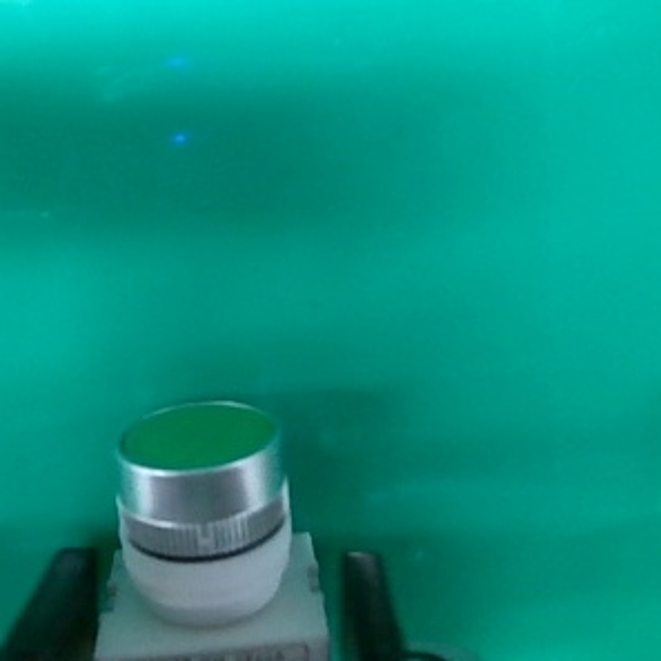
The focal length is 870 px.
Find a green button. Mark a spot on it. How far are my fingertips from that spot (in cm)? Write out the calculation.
Where the fingertips would meet: pixel (217, 598), depth: about 16.4 cm
Green button: pixel (192, 435), depth: about 14.0 cm
Ahead = object depth - fingertip depth = 14.0 - 16.4 = -2.4 cm
Right of the fingertips: about -0.3 cm
Down from the fingertips: about -3.6 cm
Straight-line distance = sqrt(ahead^2 + right^2 + down^2) = sqrt((-2.4)^2 + (-0.3)^2 + (-3.6)^2) = 4.3 cm
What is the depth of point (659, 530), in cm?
16.6
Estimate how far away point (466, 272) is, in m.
0.149
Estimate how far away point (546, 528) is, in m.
0.164
